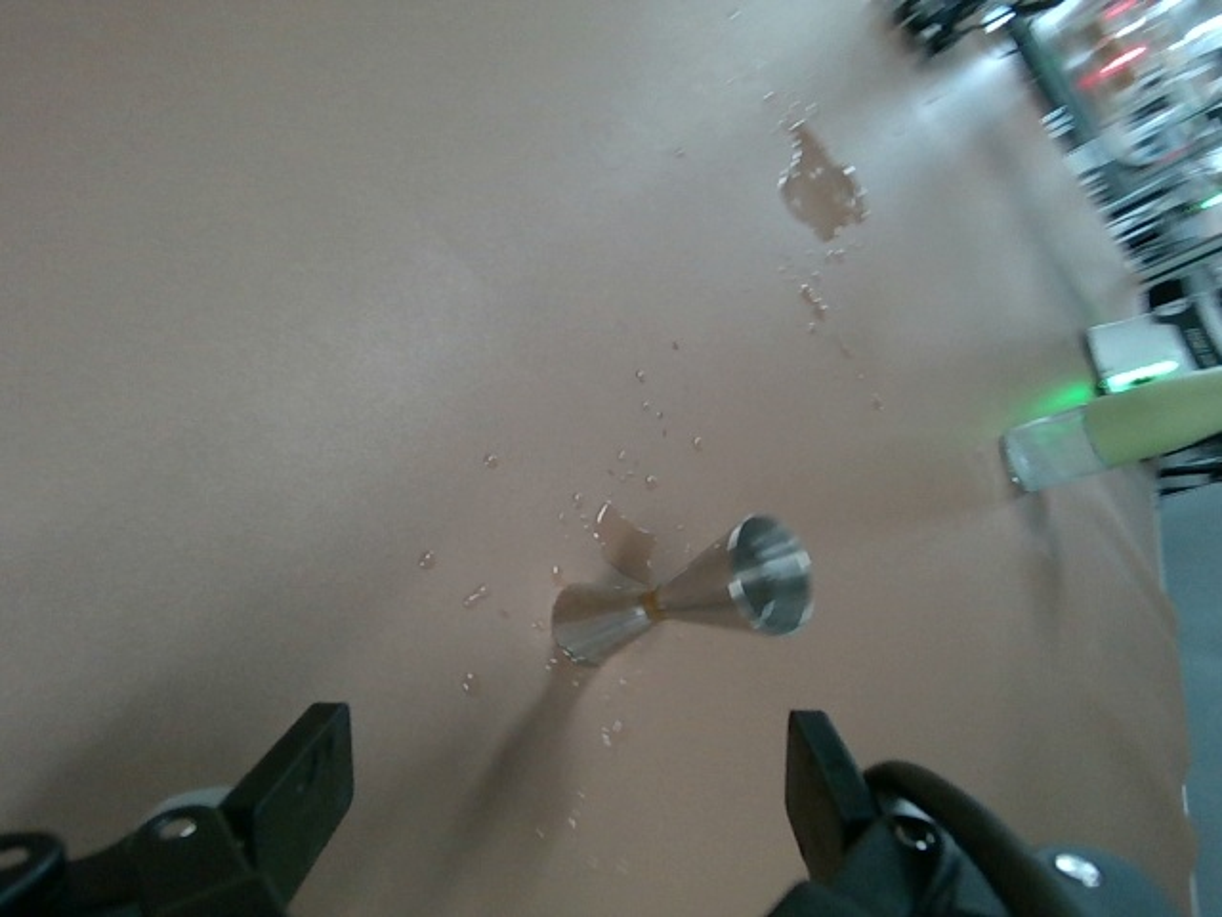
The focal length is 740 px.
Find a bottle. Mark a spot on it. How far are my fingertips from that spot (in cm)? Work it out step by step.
Where the fingertips would meet: at (570, 746), depth ≈ 16.4 cm
Bottle: at (1156, 419), depth ≈ 69.2 cm
Ahead = object depth − fingertip depth = 69.2 − 16.4 = 52.8 cm
Right of the fingertips ≈ 52.0 cm
Down from the fingertips ≈ -10.7 cm
Distance = √(ahead² + right² + down²) = √(52.8² + 52.0² + (-10.7)²) = 74.9 cm
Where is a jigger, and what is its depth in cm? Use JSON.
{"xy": [749, 581], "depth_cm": 29.1}
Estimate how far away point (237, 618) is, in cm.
26.6
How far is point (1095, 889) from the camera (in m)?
0.09
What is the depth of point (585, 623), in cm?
36.3
